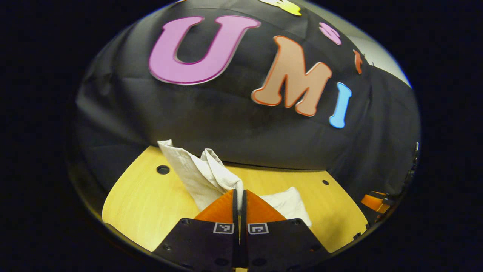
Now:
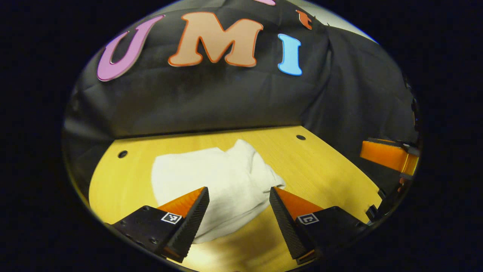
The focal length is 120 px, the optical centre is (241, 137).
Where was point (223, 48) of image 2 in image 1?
[299, 94]
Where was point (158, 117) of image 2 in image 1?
[214, 144]
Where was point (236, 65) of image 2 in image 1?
[301, 113]
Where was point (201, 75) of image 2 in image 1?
[271, 116]
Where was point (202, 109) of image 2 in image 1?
[260, 147]
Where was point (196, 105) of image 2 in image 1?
[256, 143]
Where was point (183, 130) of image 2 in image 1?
[233, 161]
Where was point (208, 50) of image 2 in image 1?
[287, 93]
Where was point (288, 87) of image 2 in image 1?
[329, 139]
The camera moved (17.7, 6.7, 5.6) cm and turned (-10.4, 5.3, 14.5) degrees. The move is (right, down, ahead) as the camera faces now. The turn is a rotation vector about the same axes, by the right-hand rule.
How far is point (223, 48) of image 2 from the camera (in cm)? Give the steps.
Same point in image 1: (299, 94)
Lens distortion: too large to triangulate
Depth ~ 30.4 cm
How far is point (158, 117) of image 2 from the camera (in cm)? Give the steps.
Same point in image 1: (214, 144)
Lens distortion: too large to triangulate
Depth ~ 37.7 cm
